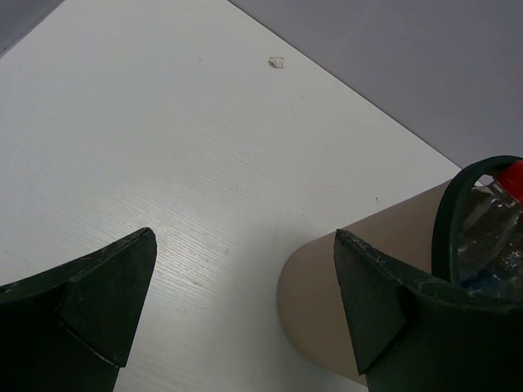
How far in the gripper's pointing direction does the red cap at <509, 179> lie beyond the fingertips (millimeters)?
69 millimeters
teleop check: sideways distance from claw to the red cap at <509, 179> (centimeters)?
right by 18.1 centimeters
